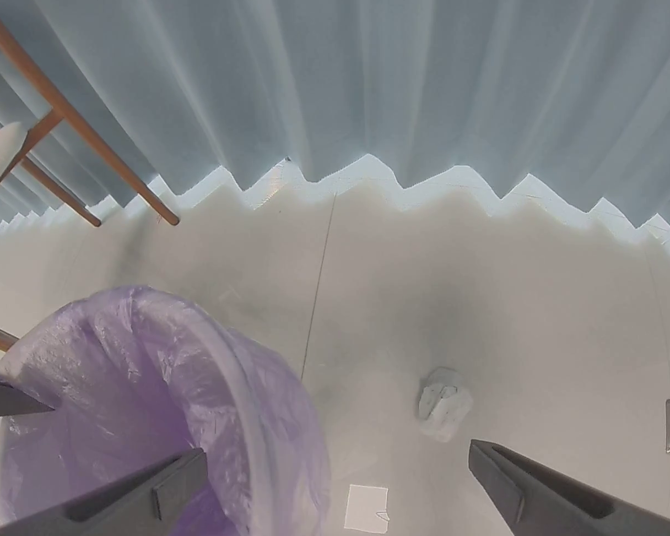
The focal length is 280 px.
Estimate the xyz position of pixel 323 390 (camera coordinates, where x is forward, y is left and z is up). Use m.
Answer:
(0.446, 0.020, -0.203)

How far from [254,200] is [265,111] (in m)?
0.206

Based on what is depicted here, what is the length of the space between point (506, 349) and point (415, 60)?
18.78 inches

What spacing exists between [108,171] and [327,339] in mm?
697

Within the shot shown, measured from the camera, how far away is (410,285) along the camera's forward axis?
1.672 feet

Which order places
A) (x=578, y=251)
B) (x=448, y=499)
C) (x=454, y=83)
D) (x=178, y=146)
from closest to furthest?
(x=448, y=499) < (x=454, y=83) < (x=578, y=251) < (x=178, y=146)

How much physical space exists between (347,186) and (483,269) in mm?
341

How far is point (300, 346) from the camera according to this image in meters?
0.487

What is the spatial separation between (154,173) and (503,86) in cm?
85.4

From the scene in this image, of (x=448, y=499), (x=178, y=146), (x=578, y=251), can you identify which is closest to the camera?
(x=448, y=499)

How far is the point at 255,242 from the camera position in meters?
0.612

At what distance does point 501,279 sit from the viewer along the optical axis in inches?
19.25

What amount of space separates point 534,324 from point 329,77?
0.555m

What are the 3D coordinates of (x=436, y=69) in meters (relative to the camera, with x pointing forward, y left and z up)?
(0.367, -0.143, 0.293)

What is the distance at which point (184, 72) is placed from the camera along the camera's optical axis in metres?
0.400

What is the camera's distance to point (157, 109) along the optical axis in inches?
20.67

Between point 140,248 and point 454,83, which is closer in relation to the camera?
point 454,83

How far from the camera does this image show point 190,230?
66.6 cm

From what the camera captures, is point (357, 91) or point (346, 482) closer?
point (346, 482)

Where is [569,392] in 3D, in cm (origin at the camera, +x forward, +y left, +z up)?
(37.3, -40.9, -20.0)

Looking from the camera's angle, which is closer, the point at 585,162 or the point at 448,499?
the point at 448,499

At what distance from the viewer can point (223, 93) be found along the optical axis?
0.473 meters

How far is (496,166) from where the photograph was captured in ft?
1.728
